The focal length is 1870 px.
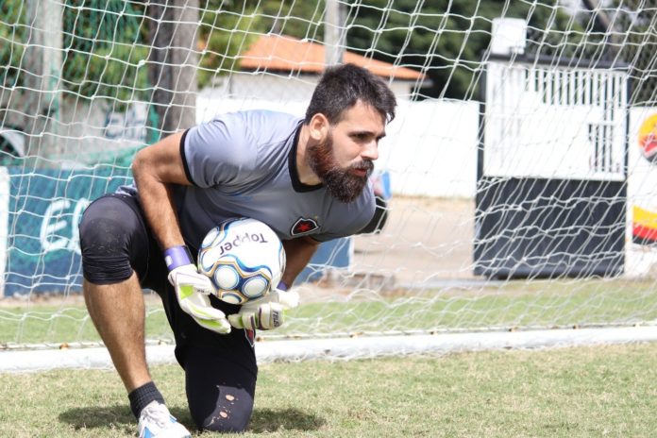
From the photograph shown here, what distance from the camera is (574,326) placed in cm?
1206

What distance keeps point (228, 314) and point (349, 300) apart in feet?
23.5

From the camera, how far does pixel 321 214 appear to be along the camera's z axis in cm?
733

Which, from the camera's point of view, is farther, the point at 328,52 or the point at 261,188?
the point at 328,52

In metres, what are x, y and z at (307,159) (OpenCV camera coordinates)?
(-0.08, -0.22, 6.94)

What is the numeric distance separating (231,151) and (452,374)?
11.3 ft

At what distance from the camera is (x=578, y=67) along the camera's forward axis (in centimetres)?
1486

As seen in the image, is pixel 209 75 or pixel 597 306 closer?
pixel 597 306

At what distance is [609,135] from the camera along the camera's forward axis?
46.1ft

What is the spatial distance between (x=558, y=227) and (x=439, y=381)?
7042 millimetres

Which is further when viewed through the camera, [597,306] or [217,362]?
[597,306]

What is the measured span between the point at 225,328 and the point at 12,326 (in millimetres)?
5920

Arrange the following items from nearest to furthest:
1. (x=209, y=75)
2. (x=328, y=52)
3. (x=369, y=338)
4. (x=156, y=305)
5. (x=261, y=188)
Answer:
(x=261, y=188)
(x=369, y=338)
(x=156, y=305)
(x=328, y=52)
(x=209, y=75)

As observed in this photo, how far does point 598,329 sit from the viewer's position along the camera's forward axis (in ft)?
39.1

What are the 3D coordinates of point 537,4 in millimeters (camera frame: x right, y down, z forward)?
(1266, -1300, 11328)

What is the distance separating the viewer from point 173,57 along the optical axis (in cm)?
1451

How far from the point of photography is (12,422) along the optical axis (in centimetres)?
732

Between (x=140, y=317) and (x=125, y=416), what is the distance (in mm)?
876

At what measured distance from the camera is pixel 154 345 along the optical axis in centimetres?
1035

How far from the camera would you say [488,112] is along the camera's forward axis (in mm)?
14117

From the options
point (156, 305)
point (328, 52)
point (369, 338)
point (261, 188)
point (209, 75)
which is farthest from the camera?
point (209, 75)

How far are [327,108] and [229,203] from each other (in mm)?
633

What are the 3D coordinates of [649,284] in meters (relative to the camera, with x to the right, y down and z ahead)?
(2.67, 0.54, 15.54)
